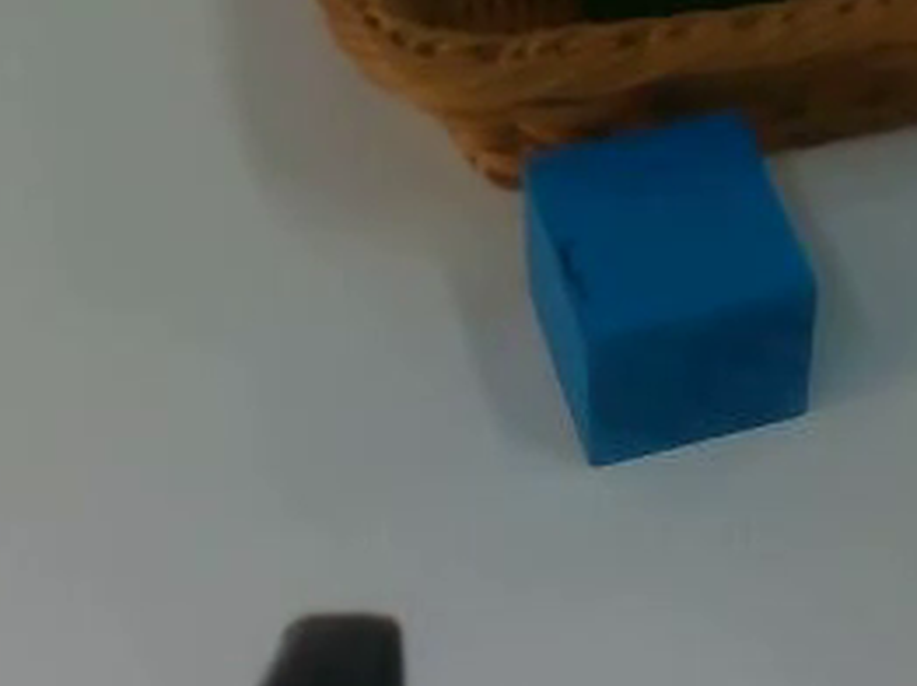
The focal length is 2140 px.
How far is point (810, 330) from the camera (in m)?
0.439
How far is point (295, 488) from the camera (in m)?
0.460
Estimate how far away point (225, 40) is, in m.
0.546
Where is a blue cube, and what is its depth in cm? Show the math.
Pixel: (670, 271)
Edges: (634, 134), (712, 436)
Size in pixels = √((712 − 634)² + (436 − 134)²) = 312 px
True size ≈ 6.6 cm
Depth = focal length × true size / size in pixels = 2140 × 6.6 / 312 = 45.3 cm
